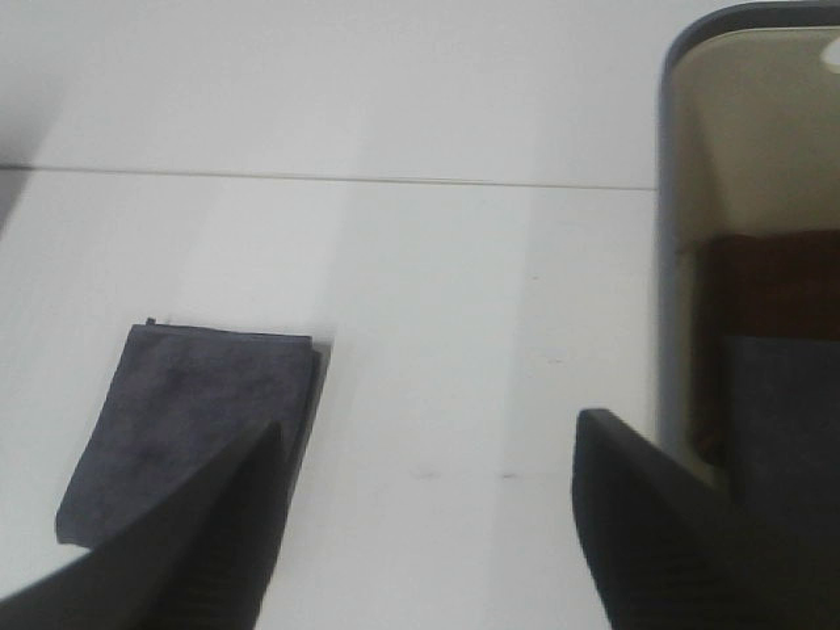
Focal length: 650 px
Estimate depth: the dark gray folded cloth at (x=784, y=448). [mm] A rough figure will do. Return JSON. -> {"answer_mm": 376}
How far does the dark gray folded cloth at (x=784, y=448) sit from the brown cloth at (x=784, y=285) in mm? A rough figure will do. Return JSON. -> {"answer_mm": 114}
